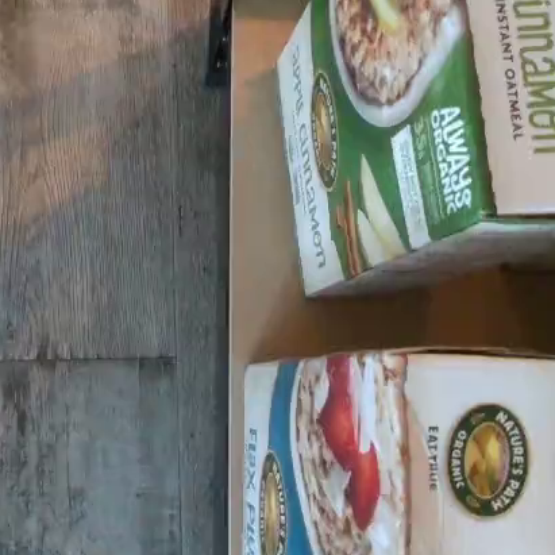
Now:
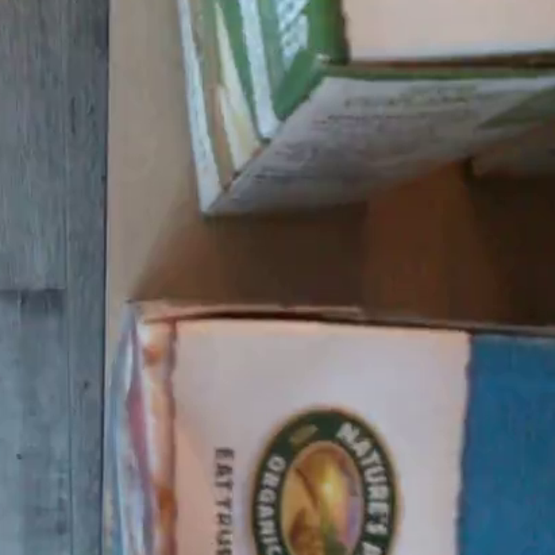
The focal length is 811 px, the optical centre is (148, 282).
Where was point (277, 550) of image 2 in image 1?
[462, 484]
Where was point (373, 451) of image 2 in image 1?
[515, 427]
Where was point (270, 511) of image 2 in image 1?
[458, 462]
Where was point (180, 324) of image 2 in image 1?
[409, 356]
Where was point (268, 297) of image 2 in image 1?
hidden
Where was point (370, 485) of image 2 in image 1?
[513, 446]
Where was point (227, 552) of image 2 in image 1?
[434, 486]
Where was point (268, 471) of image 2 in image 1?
[457, 439]
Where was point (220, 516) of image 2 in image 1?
[431, 465]
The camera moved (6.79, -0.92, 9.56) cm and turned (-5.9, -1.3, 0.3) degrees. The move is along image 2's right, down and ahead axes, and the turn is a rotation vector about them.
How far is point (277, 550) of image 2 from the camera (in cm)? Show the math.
Match in image 1: (462, 484)
Lens distortion: small
Without the rotation = (462, 484) rotated by (5.9, 1.3, -0.3) degrees = (478, 397)
Disparity in x = 478 - 277 = 201 px
Pixels from centre = 478 - 148 = 330 px
Depth = (focal length × move right - pixels from centre × move ahead) / disparity = (811 × 6.79 - 330 × 9.56) / 201 = (5506.69 - 3154.8) / 201 = 2351.89 / 201 = 11.7 cm
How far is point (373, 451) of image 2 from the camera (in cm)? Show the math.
Match in image 1: (515, 427)
Lens distortion: small
Without the rotation = (515, 427) rotated by (5.9, 1.3, -0.3) degrees = (533, 341)
Disparity in x = 533 - 373 = 160 px
Pixels from centre = 533 - 148 = 385 px
Depth = (focal length × move right - pixels from centre × move ahead) / disparity = (811 × 6.79 - 385 × 9.56) / 160 = (5506.69 - 3680.6) / 160 = 1826.09 / 160 = 11.4 cm
